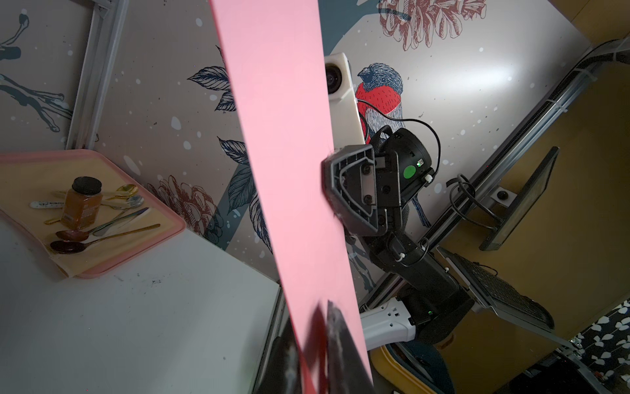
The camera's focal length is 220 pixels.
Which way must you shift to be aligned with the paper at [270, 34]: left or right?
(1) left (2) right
(1)

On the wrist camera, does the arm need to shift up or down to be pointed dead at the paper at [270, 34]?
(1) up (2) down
(1)

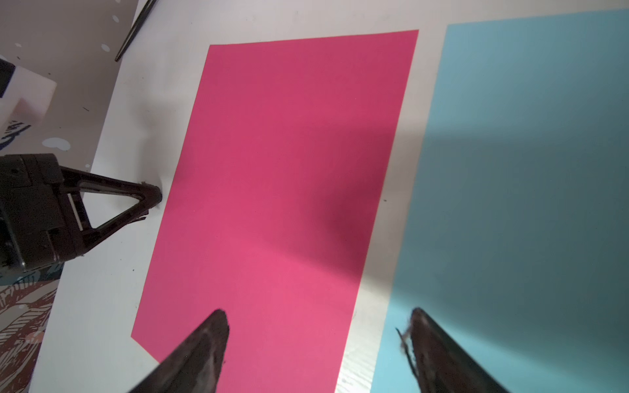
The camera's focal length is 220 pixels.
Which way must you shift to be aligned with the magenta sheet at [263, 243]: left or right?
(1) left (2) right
(1)

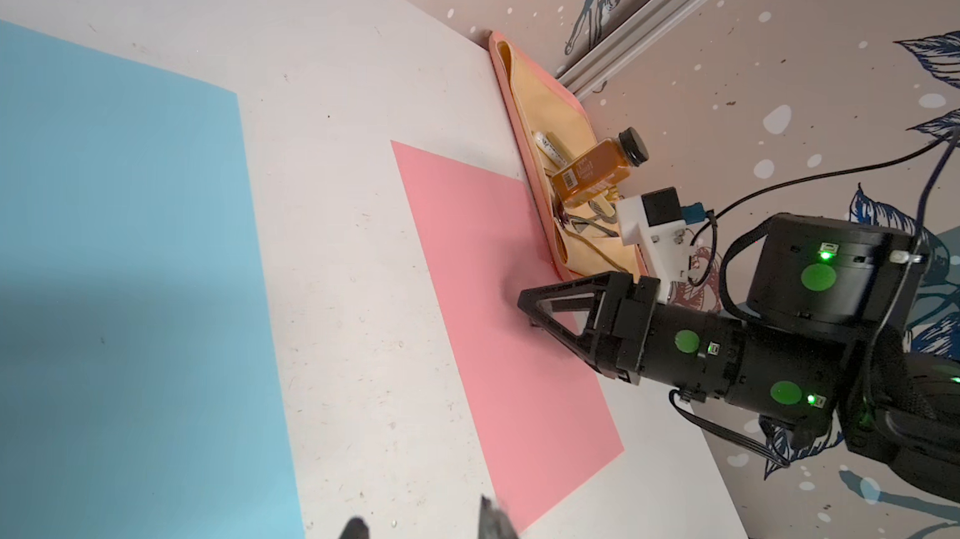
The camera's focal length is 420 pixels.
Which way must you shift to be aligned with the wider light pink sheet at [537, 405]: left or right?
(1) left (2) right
(2)

